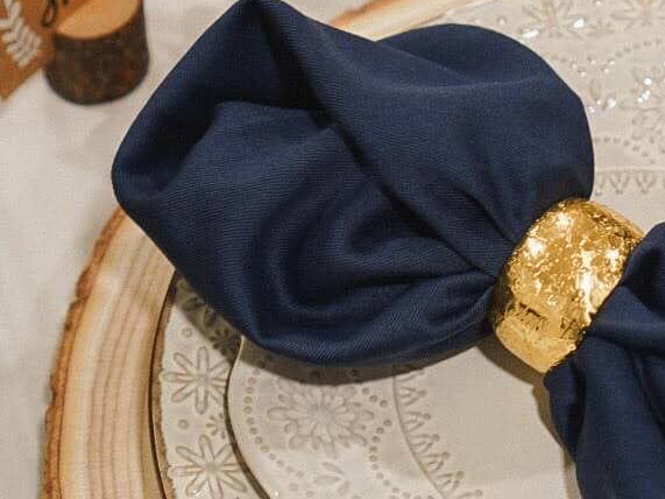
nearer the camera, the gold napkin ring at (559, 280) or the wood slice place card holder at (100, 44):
The gold napkin ring
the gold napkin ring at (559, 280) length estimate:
4.0 cm
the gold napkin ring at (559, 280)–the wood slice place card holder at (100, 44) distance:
18.0 cm
